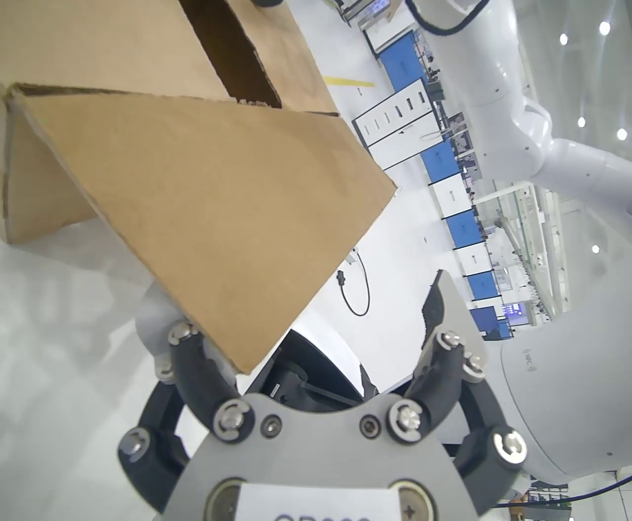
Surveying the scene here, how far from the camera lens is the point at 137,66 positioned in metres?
0.100

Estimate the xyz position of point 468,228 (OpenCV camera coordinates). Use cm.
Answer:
(332.1, -72.2, 524.2)

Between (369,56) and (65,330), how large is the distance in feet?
18.864

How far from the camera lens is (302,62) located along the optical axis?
0.242m

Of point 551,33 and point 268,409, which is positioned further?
point 551,33

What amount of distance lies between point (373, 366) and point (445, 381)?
184.0cm

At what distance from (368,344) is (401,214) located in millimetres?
2095

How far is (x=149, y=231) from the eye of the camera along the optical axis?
0.266 feet

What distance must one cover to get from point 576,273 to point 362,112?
5.722 meters

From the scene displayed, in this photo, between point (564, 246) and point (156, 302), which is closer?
point (156, 302)

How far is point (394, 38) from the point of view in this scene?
169.94 inches

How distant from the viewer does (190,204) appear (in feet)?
0.316

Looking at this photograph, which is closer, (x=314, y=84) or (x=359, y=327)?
(x=314, y=84)

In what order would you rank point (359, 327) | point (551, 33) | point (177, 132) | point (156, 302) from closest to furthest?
1. point (156, 302)
2. point (177, 132)
3. point (359, 327)
4. point (551, 33)

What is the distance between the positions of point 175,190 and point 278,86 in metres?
0.159

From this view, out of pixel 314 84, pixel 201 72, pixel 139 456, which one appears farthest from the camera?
pixel 314 84

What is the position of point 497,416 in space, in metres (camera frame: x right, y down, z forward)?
(0.055, 0.049, 0.069)

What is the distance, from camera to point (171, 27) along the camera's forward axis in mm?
120

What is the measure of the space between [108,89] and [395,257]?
8.991 ft

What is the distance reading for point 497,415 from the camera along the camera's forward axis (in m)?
0.069

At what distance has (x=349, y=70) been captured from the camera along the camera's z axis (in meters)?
3.120

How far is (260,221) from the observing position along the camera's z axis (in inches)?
4.73

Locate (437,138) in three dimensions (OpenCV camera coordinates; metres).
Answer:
(1.261, -1.325, 2.496)
